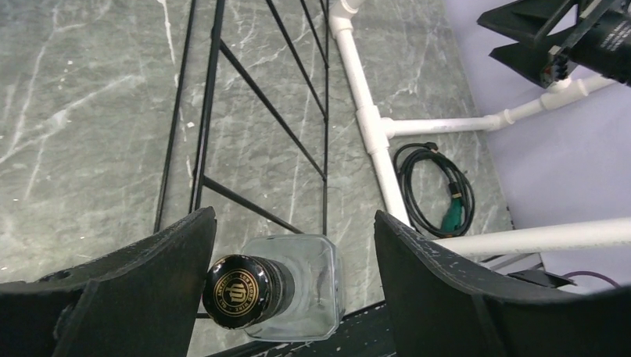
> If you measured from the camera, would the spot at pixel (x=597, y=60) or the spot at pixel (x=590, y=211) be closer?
the spot at pixel (x=597, y=60)
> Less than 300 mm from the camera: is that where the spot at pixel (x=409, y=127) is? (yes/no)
no
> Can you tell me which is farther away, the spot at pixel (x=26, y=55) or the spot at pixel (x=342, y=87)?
the spot at pixel (x=342, y=87)
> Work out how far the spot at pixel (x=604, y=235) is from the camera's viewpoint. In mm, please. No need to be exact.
about 295 mm
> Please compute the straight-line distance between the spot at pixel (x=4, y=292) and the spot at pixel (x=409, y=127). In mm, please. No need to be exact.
about 536 mm
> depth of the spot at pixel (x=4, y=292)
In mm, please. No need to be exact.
about 47 mm
